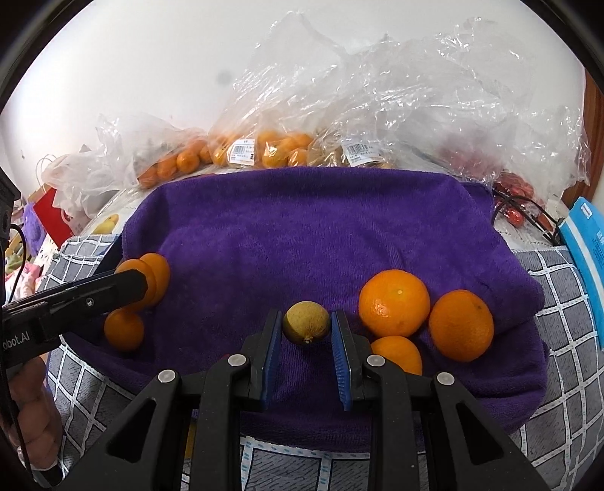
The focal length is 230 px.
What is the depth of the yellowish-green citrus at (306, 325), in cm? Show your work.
Actual span ≈ 2.2 cm
Opposite edges: (300, 301), (311, 343)
Span in pixels = √((311 - 300)² + (343 - 301)²) = 43 px
Distance = focal length · actual span / span in pixels = 230 · 2.2 / 43 = 11.8 cm
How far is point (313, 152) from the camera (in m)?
0.262
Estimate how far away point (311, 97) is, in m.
0.252
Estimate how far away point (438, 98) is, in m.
0.159
